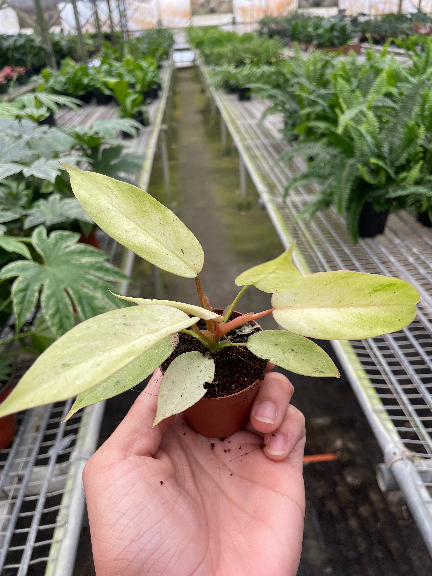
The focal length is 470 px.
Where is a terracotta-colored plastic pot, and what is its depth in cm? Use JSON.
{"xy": [222, 409], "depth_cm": 27.6}
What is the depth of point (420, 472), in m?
0.295
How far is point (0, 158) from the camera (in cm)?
38.6
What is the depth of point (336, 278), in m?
0.228
